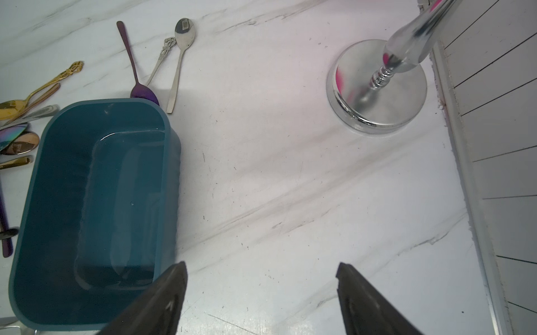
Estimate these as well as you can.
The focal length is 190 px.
How much do the fingers need to go left or right to get in line with the dark shiny spoon seen at (140, 91)? No need to be exact. 0.19 m left.
How much do the fingers need to go left or right to get in line with the silver spoon seen at (185, 30)? No need to be exact. 0.14 m left.
How far is it, along the gripper's heading, from the fingertips to the silver spoon seen at (185, 30)? No need to be exact. Approx. 0.34 m.
How far ahead of the fingertips is the dark shiny spoon seen at (140, 91), measured along the gripper's pointing direction? No need to be exact. Approx. 0.25 m.
In the gripper's own coordinates, how far up or down is the dark shiny spoon seen at (140, 91) from its approach axis? No need to be exact. 0.06 m up.
need the TCP aimed at the silver spoon seen at (185, 30), camera frame up or down? Up.
